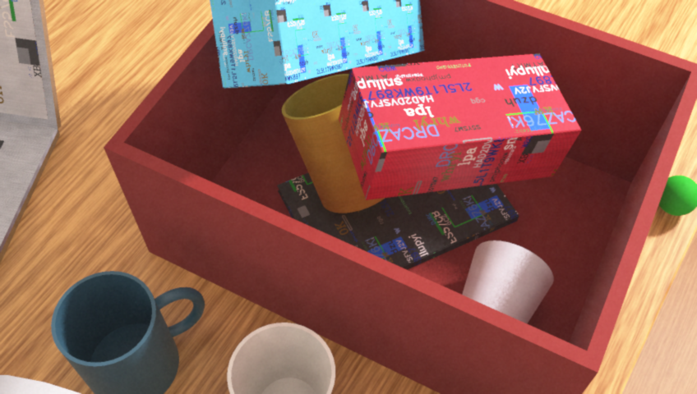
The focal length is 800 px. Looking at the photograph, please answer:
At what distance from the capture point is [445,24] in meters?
0.76

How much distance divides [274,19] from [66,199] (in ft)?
1.19

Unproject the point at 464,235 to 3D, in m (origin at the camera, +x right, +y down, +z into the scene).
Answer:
(0.111, 0.037, 0.759)

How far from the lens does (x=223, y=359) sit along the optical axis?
70.7 centimetres

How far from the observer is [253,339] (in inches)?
24.79

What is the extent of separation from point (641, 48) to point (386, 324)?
0.32 metres

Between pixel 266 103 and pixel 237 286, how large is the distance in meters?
0.23

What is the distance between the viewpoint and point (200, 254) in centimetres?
70.4

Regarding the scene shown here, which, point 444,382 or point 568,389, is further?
point 444,382

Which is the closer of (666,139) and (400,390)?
(666,139)

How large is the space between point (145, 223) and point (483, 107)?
313 mm

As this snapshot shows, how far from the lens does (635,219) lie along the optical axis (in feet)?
1.94

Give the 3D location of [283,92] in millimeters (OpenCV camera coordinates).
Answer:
(-71, -114, 869)

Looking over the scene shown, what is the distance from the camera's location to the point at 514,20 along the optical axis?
714mm

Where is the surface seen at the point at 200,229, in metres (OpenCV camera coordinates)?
(-0.122, 0.027, 0.658)

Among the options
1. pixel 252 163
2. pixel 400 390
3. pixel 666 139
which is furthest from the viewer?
pixel 252 163

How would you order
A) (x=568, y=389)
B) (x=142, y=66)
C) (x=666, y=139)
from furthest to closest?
(x=142, y=66) → (x=666, y=139) → (x=568, y=389)

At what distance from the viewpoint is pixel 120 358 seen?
0.60m

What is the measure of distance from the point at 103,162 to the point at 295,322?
272mm

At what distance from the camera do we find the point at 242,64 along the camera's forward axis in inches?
22.59

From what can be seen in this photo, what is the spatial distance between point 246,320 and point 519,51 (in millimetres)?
354

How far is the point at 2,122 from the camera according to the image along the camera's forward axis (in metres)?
0.83

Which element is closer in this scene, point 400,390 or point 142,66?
point 400,390
